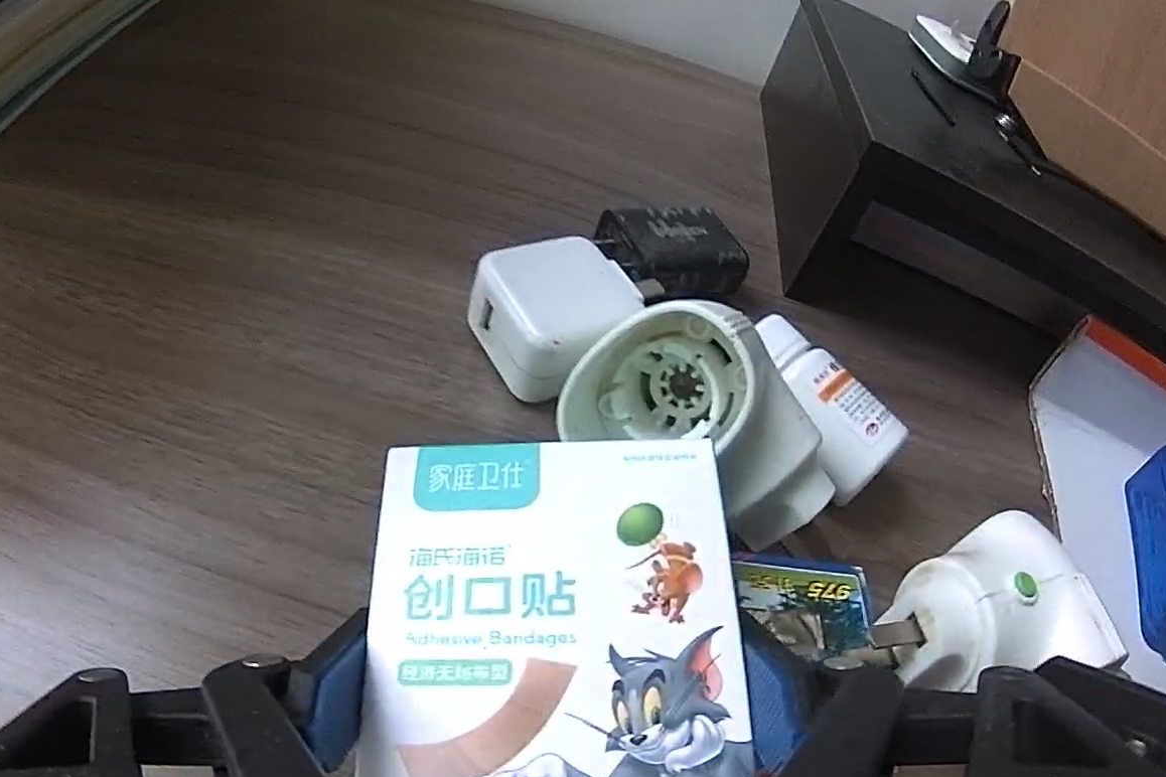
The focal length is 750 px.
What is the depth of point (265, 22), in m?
0.327
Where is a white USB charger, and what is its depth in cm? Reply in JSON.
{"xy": [539, 321], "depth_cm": 20.0}
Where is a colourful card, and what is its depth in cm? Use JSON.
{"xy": [806, 603], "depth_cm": 17.7}
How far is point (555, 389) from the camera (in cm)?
21.3
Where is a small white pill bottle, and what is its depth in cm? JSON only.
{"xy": [836, 412], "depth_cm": 20.5}
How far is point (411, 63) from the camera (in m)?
0.323
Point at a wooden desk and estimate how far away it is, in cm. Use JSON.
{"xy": [156, 291], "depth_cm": 21.0}
